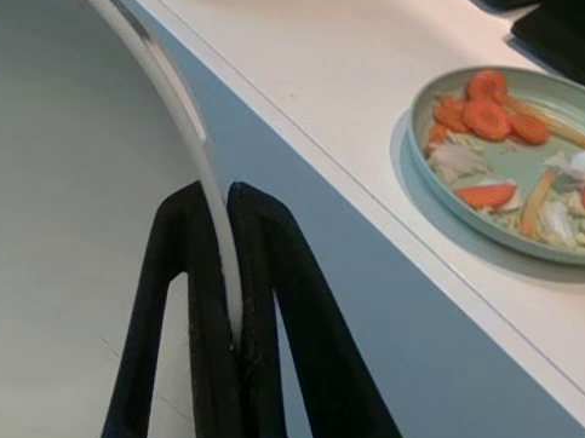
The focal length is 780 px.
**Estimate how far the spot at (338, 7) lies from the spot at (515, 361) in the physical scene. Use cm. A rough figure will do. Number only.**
37

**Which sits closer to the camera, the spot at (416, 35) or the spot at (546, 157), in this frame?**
spot at (546, 157)

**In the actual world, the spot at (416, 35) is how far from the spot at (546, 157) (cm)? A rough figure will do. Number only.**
17

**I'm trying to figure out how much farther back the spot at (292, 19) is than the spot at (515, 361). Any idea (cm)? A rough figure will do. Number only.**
20

